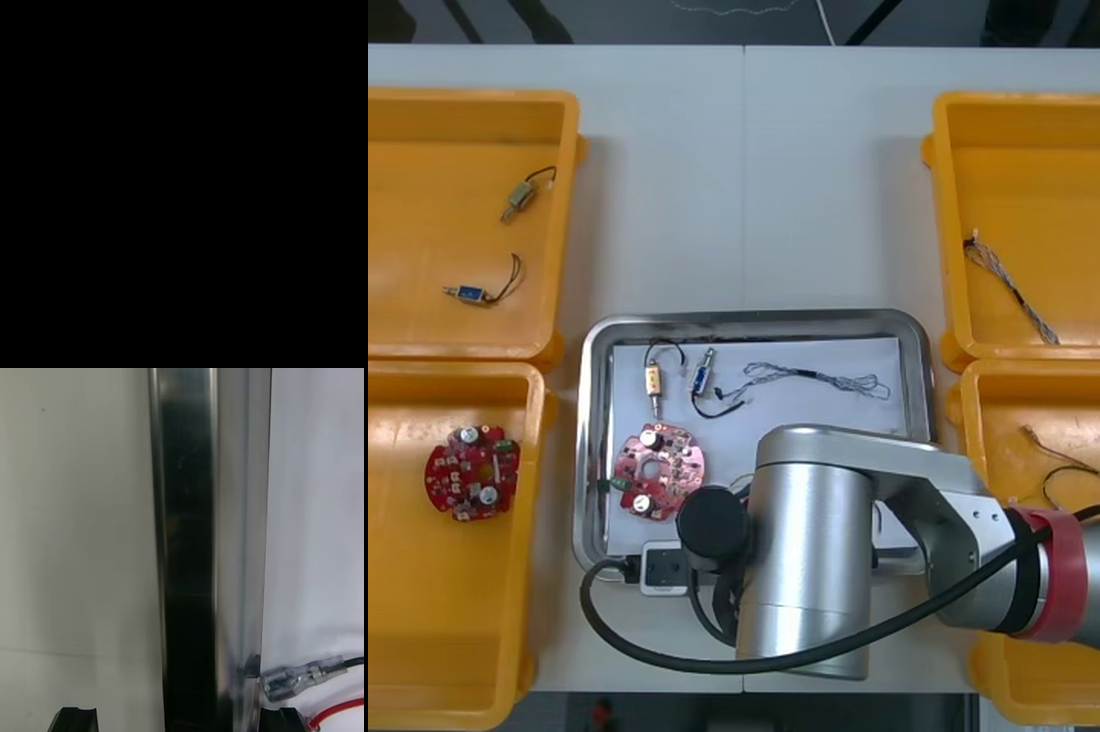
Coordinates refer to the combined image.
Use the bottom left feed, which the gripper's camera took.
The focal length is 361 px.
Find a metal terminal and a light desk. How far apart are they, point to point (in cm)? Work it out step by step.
Metal terminal: at (302, 676), depth: about 10.1 cm
Light desk: at (59, 480), depth: about 9.4 cm
Difference in the image plane: about 8.5 cm
Depth difference = 10.1 - 9.4 = 0.7 cm
Straight-line distance = sqrt(difference in the image plane^2 + depth difference^2) = sqrt(8.5^2 + 0.7^2) = 8.5 cm
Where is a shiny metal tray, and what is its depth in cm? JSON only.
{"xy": [188, 480], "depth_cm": 6.0}
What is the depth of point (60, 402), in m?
0.088
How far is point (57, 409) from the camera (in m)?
0.089
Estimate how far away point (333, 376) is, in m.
0.078
